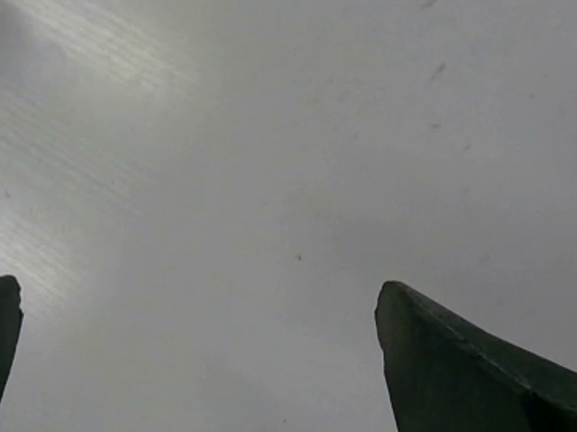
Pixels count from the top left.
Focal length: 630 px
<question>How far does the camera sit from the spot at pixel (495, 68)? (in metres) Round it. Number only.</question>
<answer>0.34</answer>
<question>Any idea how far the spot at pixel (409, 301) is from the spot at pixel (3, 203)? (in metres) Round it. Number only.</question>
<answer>0.27</answer>
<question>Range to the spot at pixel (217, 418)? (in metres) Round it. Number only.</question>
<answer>0.33</answer>
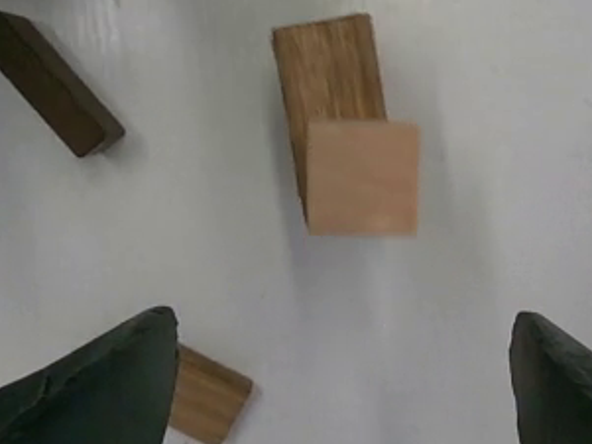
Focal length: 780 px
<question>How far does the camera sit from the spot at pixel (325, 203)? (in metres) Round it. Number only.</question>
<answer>0.20</answer>
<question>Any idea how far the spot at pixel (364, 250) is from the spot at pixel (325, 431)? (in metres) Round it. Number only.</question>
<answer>0.08</answer>
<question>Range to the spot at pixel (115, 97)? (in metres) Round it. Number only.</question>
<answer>0.32</answer>
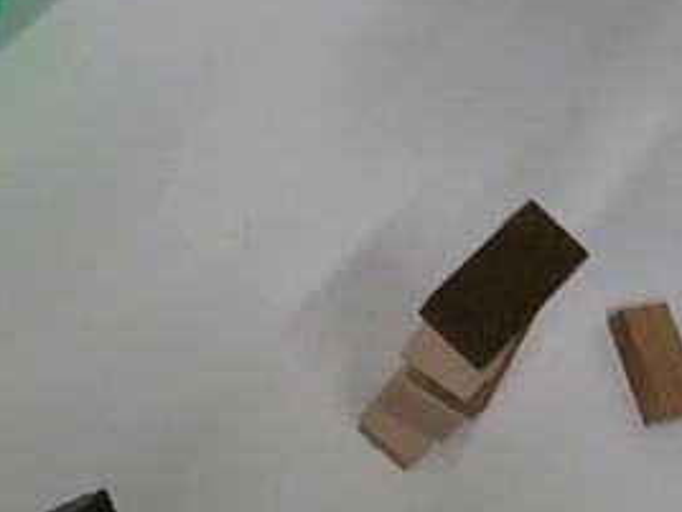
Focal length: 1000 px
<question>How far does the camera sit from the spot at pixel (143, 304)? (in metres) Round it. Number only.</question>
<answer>0.45</answer>
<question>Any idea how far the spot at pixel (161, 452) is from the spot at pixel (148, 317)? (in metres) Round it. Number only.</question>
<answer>0.06</answer>
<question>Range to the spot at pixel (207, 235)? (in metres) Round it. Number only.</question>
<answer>0.47</answer>
